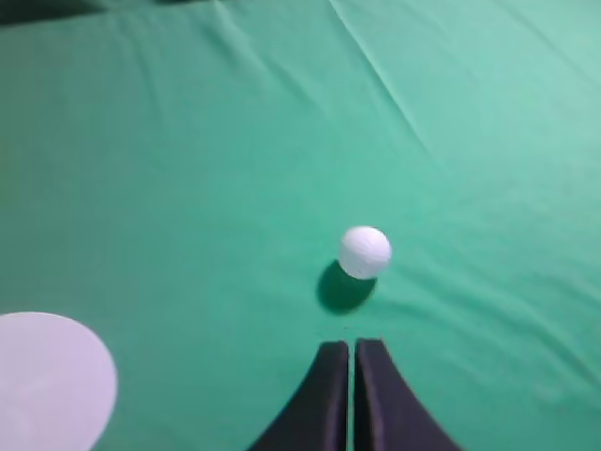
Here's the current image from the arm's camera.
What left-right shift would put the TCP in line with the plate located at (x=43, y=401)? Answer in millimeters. left: 192 mm
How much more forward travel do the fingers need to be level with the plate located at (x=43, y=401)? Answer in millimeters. about 173 mm
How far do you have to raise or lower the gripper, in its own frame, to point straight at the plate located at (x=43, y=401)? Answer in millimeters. down: 141 mm
